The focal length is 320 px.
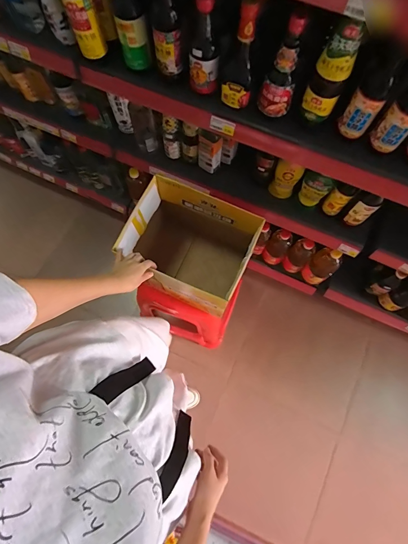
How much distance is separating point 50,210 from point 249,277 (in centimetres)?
102.5

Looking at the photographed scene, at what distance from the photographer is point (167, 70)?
2.302 ft

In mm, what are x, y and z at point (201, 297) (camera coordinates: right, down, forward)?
(-7, 66, 817)

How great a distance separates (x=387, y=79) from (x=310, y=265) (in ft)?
2.386

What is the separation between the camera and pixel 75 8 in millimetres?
632

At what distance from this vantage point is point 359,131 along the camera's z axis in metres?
0.663

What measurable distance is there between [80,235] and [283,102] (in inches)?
46.73

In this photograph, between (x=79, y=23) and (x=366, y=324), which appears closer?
(x=79, y=23)

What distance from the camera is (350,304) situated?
131.4 centimetres

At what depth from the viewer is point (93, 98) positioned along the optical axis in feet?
3.262

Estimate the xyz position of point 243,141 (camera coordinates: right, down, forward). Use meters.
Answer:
(0.096, -0.321, 0.777)

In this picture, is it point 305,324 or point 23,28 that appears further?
point 305,324

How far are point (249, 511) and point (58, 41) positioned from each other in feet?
5.210

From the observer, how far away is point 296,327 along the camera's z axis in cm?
137.9

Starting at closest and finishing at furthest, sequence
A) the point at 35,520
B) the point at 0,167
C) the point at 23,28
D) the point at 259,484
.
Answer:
the point at 35,520
the point at 23,28
the point at 259,484
the point at 0,167

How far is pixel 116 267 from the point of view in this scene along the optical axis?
682 millimetres

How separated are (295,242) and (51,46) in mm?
929

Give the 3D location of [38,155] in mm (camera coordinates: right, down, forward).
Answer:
(-718, -506, 1371)

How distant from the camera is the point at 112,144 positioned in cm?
111.2

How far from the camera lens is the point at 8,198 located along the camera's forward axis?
162.7 cm

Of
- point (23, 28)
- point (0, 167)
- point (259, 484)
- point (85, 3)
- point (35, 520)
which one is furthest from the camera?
point (0, 167)

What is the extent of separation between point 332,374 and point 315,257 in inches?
19.80

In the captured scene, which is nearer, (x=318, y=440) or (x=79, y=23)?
(x=79, y=23)
